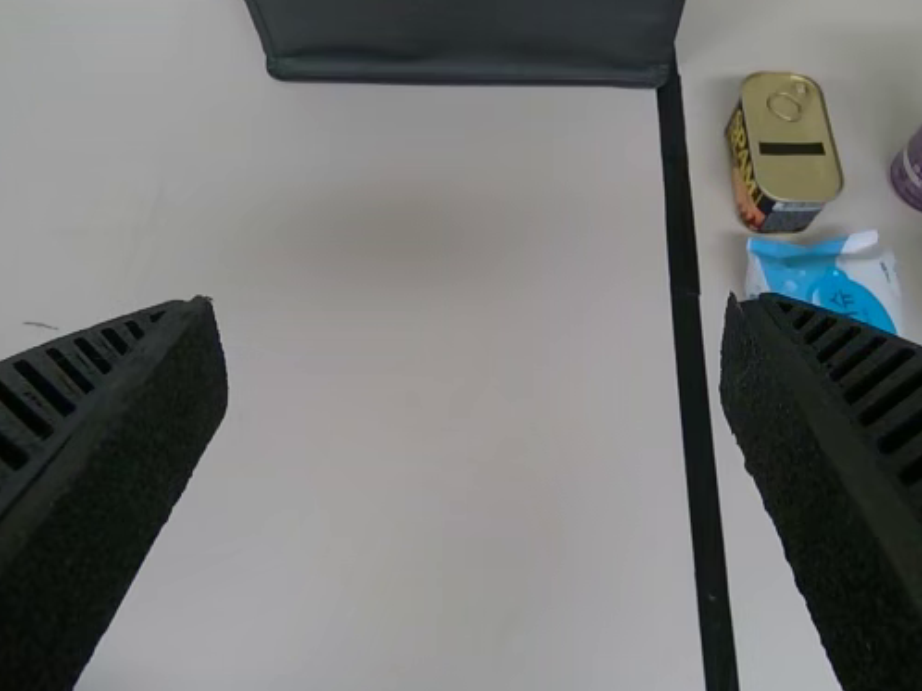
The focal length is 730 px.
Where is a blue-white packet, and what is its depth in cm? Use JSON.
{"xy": [847, 275], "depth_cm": 42.2}
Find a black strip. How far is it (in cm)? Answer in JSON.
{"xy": [685, 271], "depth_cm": 48.1}
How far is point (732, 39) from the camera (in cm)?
56.5
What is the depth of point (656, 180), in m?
0.509
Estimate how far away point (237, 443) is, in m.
0.429
